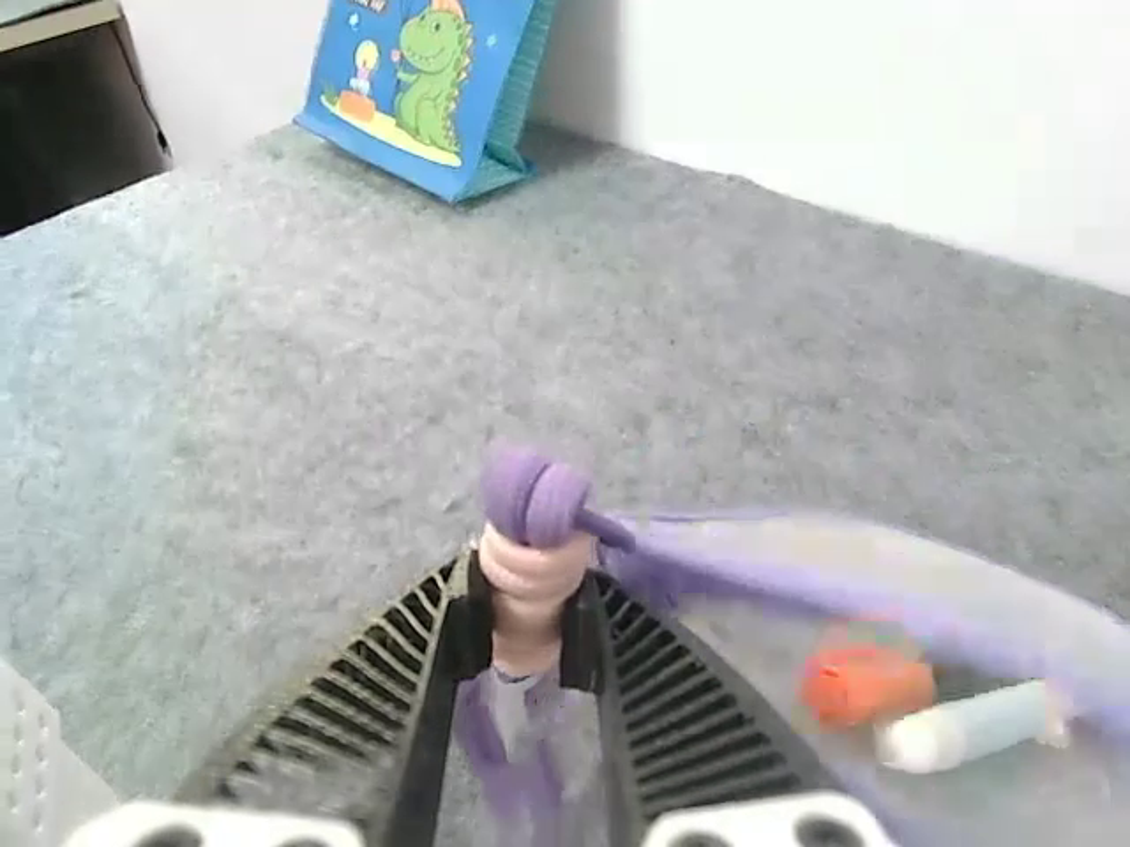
Side to side, the width of the white tube is about 17 mm.
Seen from the camera, of the blue dinosaur box and the white tube the further one is the blue dinosaur box.
